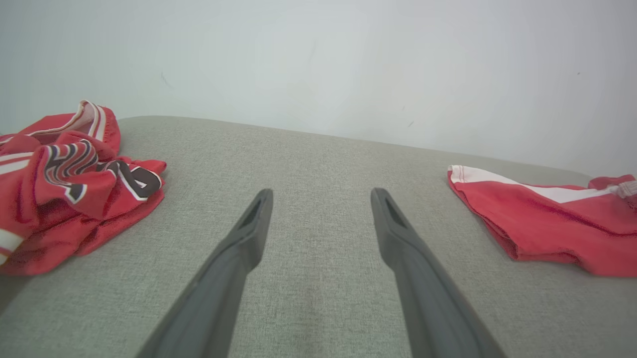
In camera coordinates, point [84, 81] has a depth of 0.52 m.
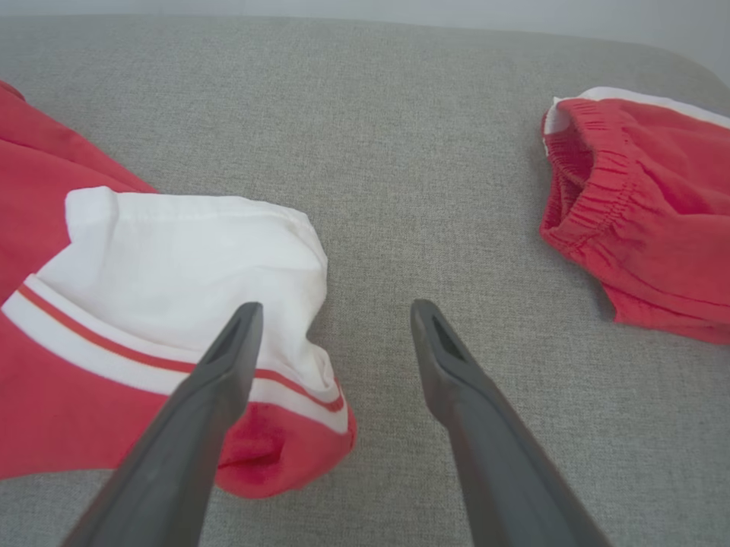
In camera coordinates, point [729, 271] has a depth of 0.17 m.
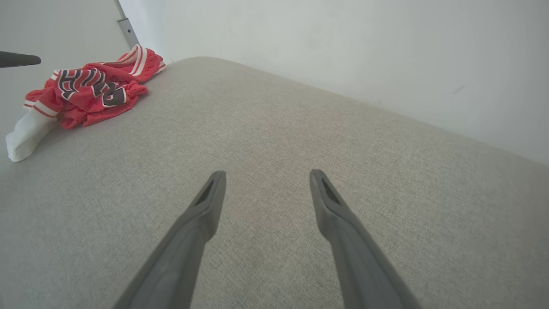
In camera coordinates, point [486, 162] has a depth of 0.22 m.
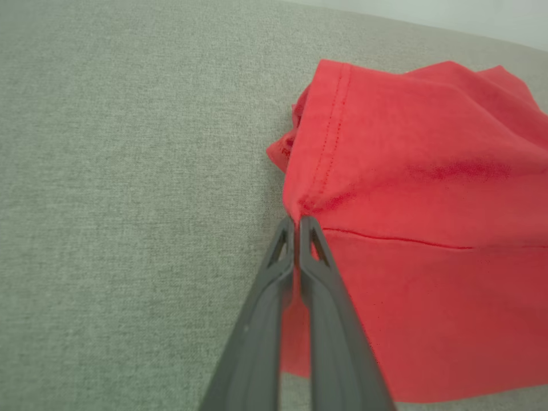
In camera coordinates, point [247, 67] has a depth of 0.21 m.
